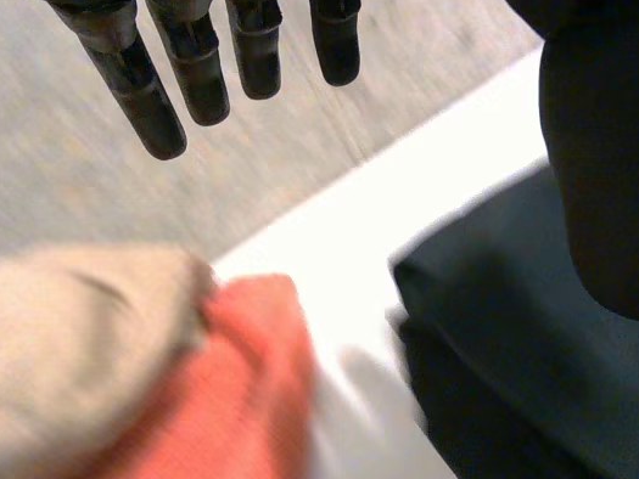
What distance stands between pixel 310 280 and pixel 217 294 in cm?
8.2

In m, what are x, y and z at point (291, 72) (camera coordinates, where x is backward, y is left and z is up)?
(-0.584, 0.033, 0.202)

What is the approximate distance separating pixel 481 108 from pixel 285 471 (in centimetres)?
48.7

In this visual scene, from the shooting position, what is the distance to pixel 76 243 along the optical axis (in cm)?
55.2

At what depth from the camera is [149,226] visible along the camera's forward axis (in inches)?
22.49

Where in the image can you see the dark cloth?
(541, 428)

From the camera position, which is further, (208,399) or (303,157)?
(303,157)

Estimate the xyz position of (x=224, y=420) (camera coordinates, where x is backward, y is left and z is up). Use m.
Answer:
(-0.231, 0.046, -0.087)

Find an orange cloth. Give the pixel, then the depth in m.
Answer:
[200,440], 0.218 m

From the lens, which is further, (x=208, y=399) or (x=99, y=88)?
(x=99, y=88)

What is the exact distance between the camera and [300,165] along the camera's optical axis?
610mm

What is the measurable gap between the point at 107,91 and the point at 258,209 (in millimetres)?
210

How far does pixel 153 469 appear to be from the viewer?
0.201 meters

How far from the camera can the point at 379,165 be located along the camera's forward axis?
1.916ft

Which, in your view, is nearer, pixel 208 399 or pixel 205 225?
pixel 208 399

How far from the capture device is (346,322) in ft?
0.982

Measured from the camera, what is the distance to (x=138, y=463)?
0.204m

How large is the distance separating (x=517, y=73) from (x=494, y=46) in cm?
6.4

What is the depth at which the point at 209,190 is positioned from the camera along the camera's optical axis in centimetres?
58.3
